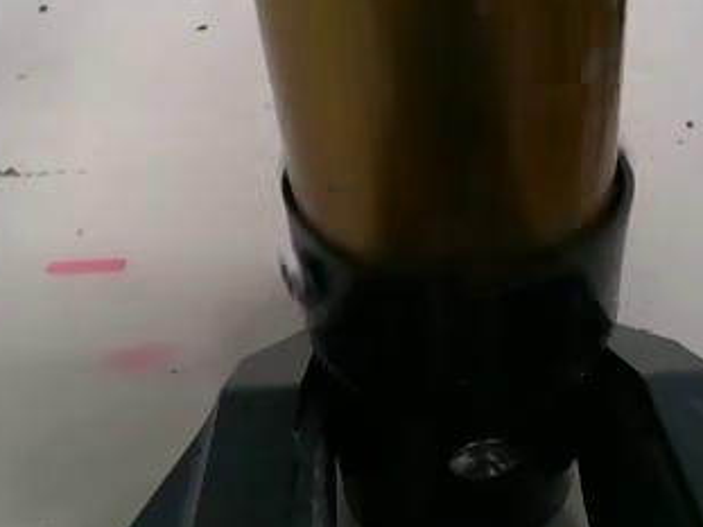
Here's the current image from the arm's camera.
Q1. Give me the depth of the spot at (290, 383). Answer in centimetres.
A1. 7.7 centimetres

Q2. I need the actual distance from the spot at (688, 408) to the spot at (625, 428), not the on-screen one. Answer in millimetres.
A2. 5 millimetres

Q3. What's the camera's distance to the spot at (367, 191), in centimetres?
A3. 6.4 centimetres

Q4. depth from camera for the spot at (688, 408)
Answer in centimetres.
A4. 7.0 centimetres

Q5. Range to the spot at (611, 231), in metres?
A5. 0.070 metres

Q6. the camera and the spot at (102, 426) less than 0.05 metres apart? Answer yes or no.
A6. No

